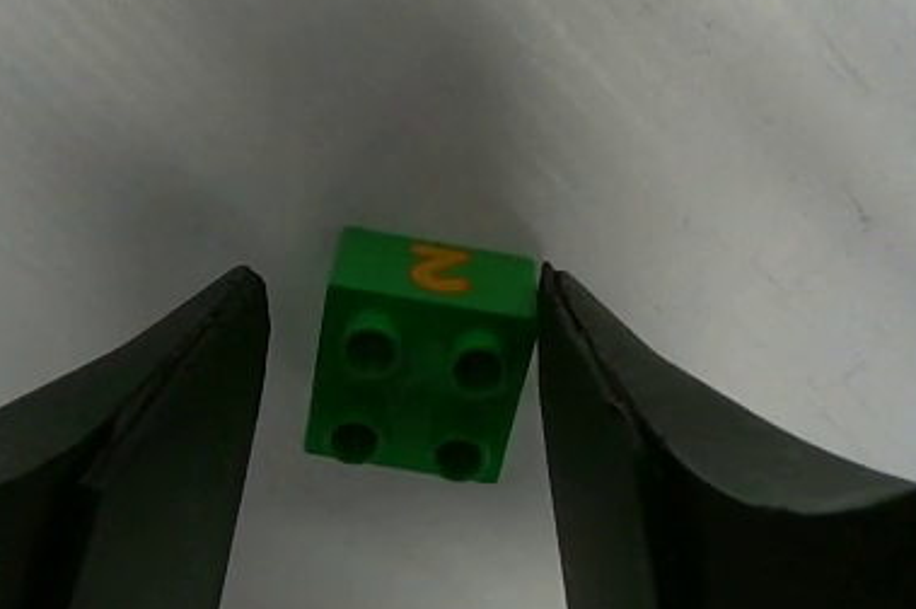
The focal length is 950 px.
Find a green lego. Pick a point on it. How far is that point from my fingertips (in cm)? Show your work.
Where the fingertips would meet: pixel (400, 294), depth ≈ 14.9 cm
Green lego: pixel (419, 356), depth ≈ 13.7 cm
Forward = object depth - fingertip depth = 13.7 - 14.9 = -1.2 cm
Right of the fingertips ≈ 0.3 cm
Down from the fingertips ≈ 0.8 cm
Total distance = √(forward² + right² + down²) = √((-1.2)² + 0.3² + 0.8²) = 1.5 cm
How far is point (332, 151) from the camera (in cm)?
14.8
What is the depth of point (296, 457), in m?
0.17
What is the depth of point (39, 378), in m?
0.17
